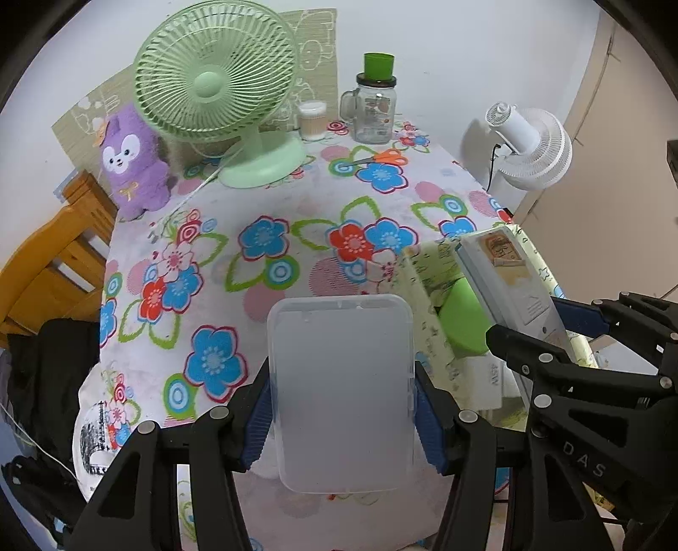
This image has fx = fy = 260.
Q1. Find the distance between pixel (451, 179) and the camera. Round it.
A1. 41 cm

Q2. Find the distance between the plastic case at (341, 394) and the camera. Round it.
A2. 9 cm

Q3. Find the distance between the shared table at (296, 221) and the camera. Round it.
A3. 36 cm

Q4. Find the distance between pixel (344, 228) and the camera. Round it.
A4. 35 cm

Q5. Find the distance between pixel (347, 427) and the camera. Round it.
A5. 9 cm

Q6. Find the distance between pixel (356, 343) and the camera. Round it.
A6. 10 cm

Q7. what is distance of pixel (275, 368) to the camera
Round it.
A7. 10 cm

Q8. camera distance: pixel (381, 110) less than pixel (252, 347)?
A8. no

